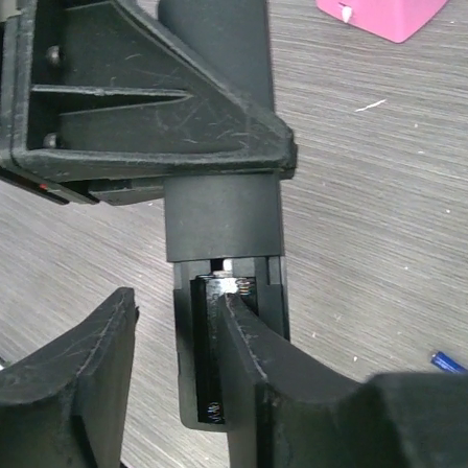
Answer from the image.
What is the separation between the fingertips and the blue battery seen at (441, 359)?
24.4 centimetres.
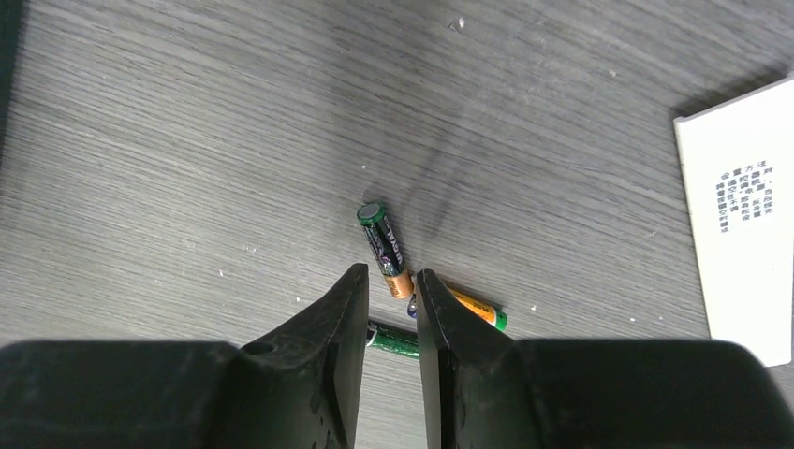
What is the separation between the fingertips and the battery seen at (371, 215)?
2.4 centimetres.
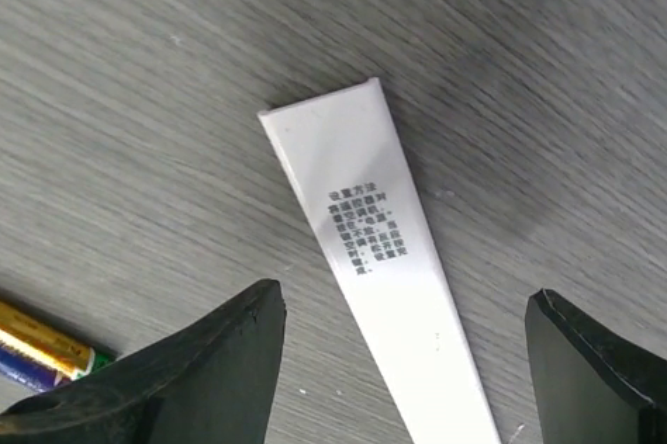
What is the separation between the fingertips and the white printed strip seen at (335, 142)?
4.0 centimetres.
